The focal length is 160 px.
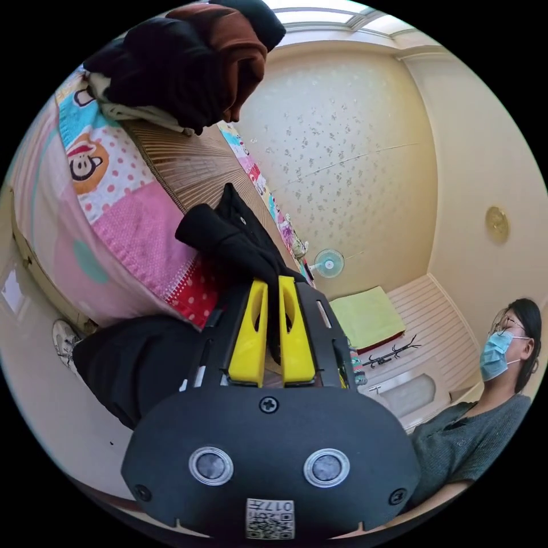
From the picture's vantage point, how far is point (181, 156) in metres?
0.241

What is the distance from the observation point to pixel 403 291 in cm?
240.2

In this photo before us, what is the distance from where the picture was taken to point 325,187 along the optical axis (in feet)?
4.909

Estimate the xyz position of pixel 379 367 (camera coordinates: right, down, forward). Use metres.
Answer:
(1.503, 1.275, 1.849)

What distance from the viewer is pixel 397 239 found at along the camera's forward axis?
188.0 cm

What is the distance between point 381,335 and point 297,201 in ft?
6.904

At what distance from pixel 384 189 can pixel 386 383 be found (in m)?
2.527

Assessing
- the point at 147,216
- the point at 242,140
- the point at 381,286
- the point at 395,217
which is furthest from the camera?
the point at 381,286

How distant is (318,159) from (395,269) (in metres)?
2.072

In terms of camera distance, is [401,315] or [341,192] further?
[401,315]

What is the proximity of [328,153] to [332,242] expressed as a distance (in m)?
1.056

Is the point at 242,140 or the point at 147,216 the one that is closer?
the point at 147,216

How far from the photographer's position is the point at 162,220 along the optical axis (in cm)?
16.5

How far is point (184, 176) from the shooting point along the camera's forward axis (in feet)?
0.770

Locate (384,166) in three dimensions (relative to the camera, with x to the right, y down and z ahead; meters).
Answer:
(1.211, -1.264, 1.278)

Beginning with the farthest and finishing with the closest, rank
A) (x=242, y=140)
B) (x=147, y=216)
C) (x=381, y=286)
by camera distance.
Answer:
(x=381, y=286) → (x=242, y=140) → (x=147, y=216)

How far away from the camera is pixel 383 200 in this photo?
5.077 ft

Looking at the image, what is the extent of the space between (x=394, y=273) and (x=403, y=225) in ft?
2.914

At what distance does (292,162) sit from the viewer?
1.335m

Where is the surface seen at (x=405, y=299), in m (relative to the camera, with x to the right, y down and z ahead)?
(2.292, 0.343, 2.290)

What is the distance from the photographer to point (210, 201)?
12.12 inches

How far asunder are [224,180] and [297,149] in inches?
51.28

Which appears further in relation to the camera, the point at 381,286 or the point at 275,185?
the point at 381,286
